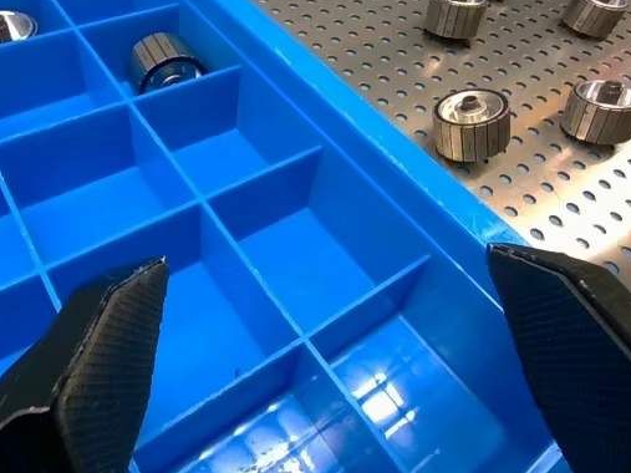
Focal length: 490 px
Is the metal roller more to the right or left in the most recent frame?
right

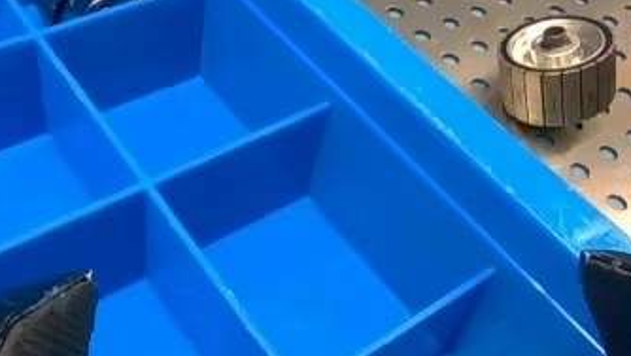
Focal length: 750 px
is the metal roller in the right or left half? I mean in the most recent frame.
right

